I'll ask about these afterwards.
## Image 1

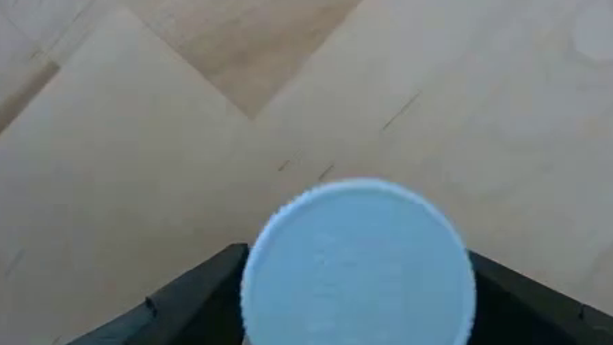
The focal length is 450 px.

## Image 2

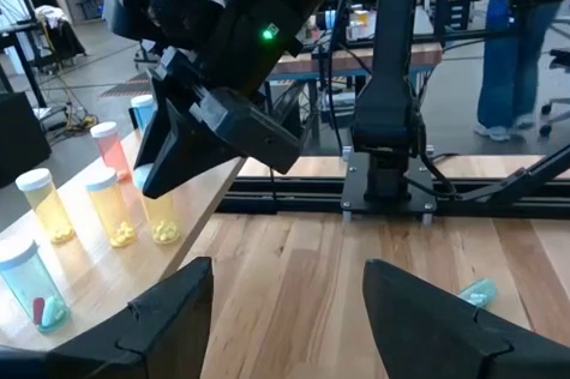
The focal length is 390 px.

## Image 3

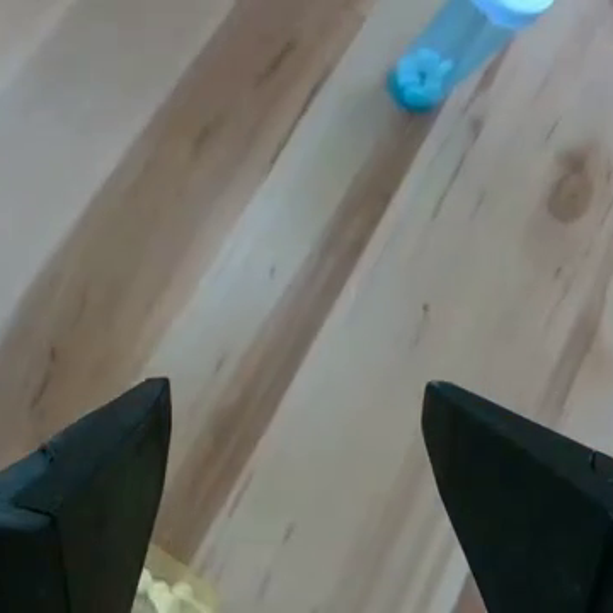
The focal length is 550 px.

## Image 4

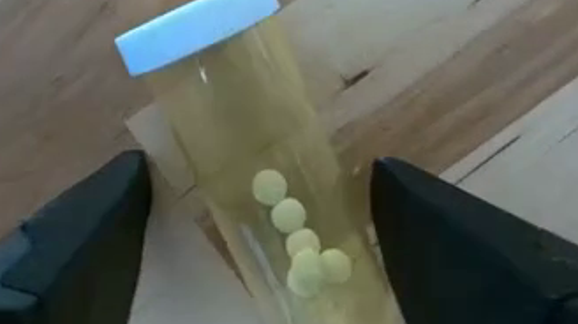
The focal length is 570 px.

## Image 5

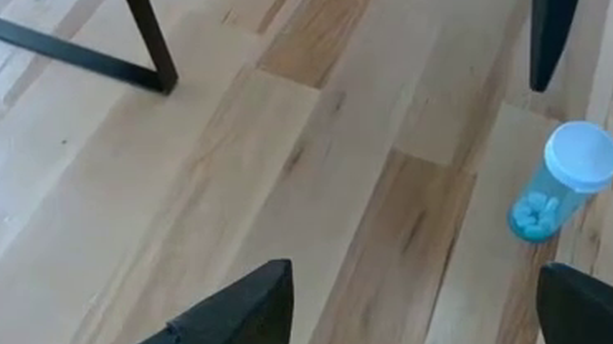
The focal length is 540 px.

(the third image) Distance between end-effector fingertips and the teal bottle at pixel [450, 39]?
13.5 centimeters.
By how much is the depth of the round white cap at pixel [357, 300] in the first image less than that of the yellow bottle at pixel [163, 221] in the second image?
22.0 centimeters.
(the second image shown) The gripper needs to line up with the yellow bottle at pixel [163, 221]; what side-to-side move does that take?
Left 8.4 centimeters.
